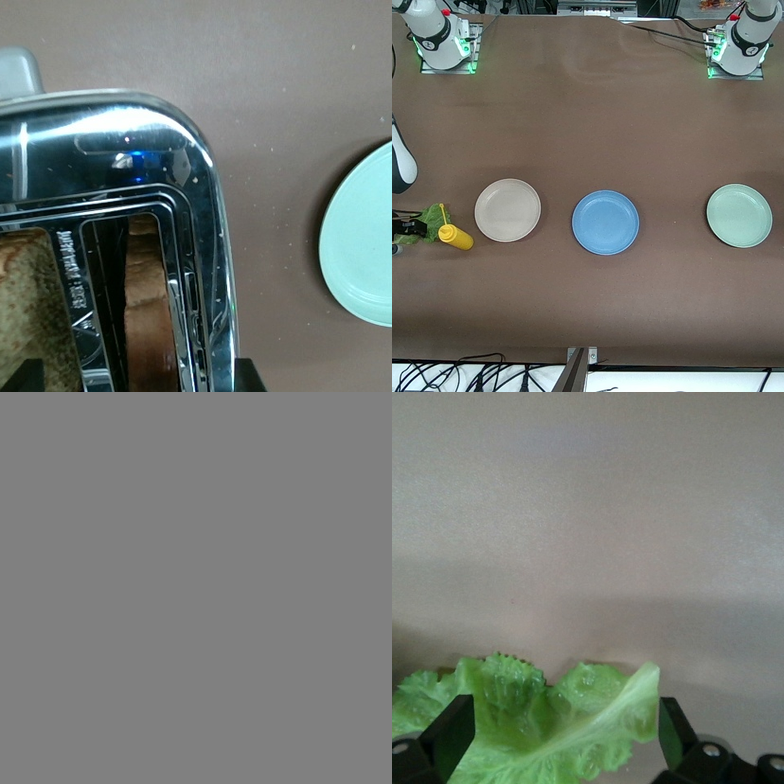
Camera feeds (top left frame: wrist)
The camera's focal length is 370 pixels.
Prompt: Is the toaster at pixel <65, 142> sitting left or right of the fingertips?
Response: left

